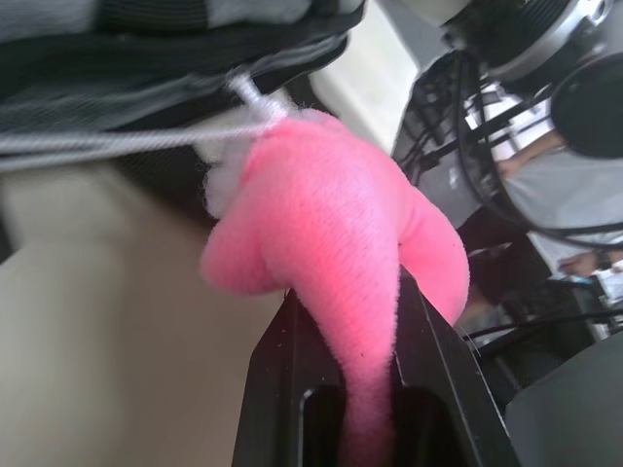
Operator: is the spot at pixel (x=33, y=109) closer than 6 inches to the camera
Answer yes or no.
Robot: Yes
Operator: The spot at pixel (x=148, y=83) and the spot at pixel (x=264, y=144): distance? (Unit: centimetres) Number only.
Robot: 6.5
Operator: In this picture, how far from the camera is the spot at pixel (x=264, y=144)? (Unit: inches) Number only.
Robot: 3.0
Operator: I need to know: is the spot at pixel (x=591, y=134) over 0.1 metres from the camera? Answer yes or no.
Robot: Yes
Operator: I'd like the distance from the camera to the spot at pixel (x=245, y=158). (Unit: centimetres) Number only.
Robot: 7.7
